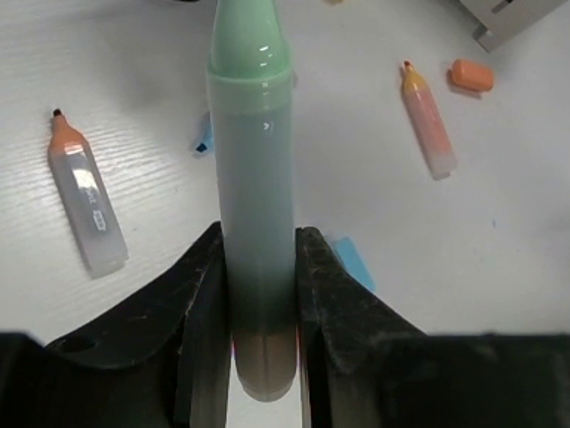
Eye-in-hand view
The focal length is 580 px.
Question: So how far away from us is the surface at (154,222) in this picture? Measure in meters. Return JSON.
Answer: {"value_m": 0.365}

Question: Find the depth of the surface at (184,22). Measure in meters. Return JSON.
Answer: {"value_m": 0.412}

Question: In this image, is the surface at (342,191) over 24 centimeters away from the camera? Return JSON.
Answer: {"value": true}

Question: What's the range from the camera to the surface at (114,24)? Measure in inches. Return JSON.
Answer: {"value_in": 15.3}

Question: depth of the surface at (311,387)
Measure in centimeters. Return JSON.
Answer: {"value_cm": 3.4}

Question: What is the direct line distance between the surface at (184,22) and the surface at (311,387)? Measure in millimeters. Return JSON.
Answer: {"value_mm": 413}

